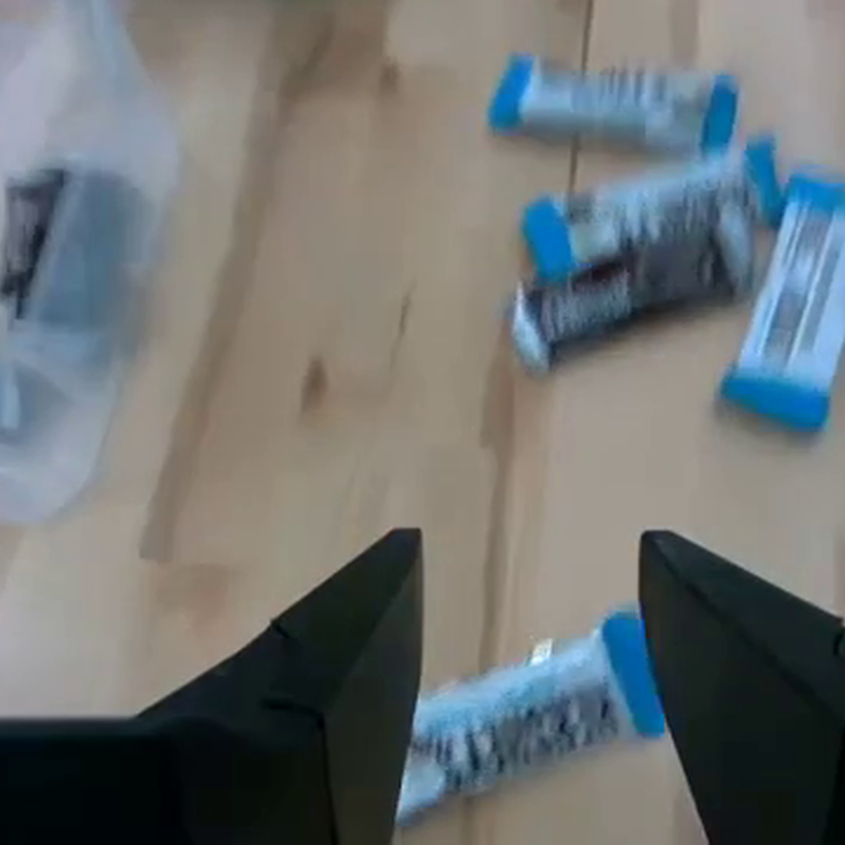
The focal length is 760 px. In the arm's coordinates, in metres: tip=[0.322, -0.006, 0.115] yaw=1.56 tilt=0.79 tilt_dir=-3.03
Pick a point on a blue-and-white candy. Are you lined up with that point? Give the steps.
Blue-and-white candy: at (526, 702)
Going straight down, the gripper lands at: (550, 670)
Offset right in the picture: about -0.006 m
Offset up in the picture: about -0.009 m
Picture right, in the arm's axes = (cos(yaw), sin(yaw)) = (cos(1.56), sin(1.56)) = (0.011, 1.000)
Picture up, in the arm's axes = (-sin(yaw), cos(yaw)) = (-1.000, 0.011)
Move = offset right * picture right + offset up * picture up = -0.006 * (0.011, 1.000) + (-0.009) * (-1.000, 0.011) = (0.009, -0.006) m
Goal = tip + move = (0.322, -0.006) + (0.009, -0.006) = (0.331, -0.012) m
Distance to move = sqrt(0.009^2 + (-0.006)^2) = 0.011 m
Lined up (within 0.02 m)? 0.011 < 0.02, so yes
